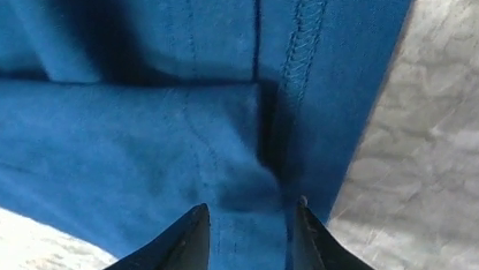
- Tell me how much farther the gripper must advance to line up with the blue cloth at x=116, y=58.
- Still 2.4 cm.
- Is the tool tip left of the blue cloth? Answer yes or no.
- no
